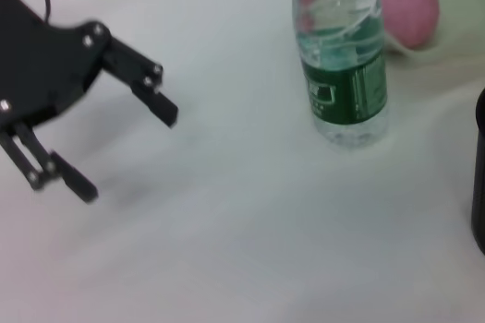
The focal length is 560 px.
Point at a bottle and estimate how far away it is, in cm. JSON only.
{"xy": [337, 10], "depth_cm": 34.5}
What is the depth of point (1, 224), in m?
0.43
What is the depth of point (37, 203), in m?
0.44
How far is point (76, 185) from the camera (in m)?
0.34
